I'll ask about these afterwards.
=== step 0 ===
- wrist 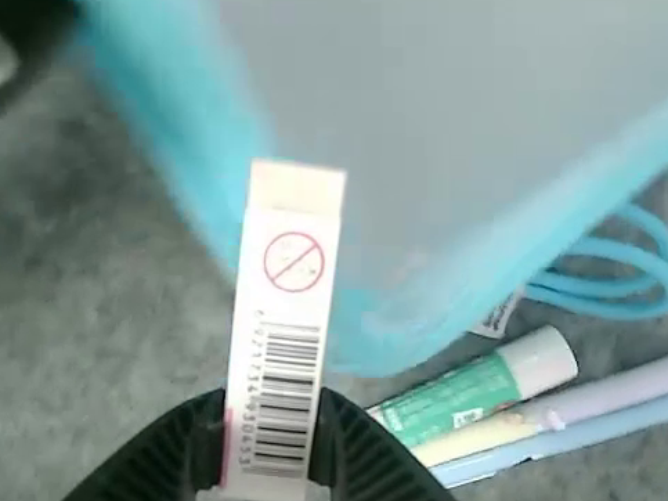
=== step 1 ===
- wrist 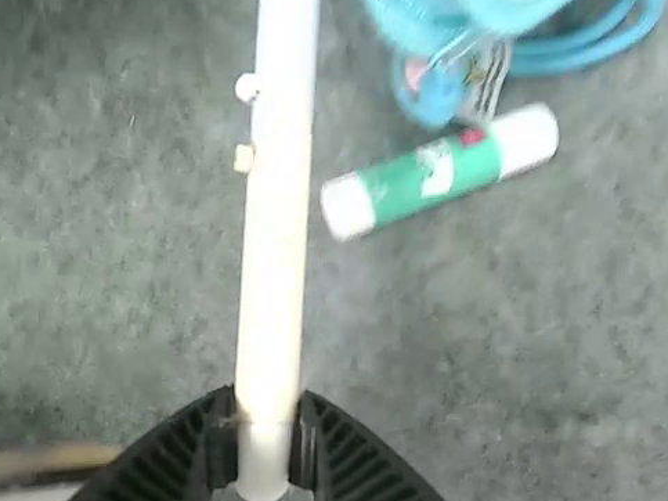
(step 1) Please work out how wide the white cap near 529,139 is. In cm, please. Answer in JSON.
{"estimate_cm": 2.4}

